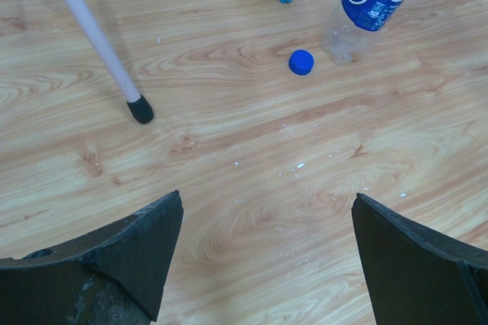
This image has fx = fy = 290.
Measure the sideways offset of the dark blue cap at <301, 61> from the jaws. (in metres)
0.039 m right
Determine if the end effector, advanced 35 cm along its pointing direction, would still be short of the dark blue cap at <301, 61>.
no
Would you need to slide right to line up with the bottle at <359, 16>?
yes
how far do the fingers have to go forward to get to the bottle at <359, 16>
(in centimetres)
roughly 23.8 cm
